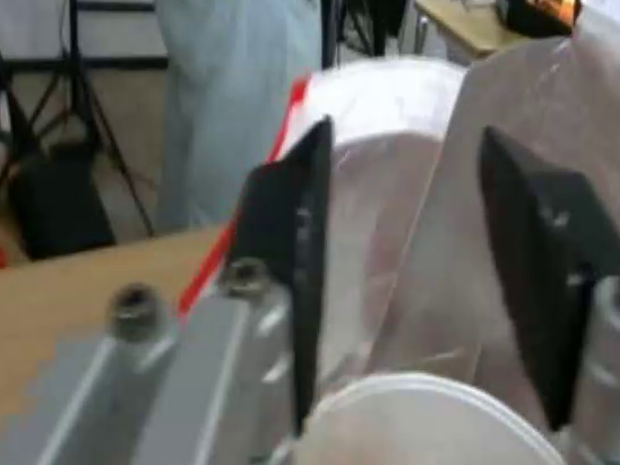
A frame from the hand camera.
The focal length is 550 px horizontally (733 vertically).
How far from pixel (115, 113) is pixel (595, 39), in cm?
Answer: around 240.6 centimeters
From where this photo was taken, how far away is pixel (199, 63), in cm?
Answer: around 98.8 centimeters
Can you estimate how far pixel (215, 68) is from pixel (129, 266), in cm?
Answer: around 46.9 centimeters
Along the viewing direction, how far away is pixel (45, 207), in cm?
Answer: around 183.0 centimeters
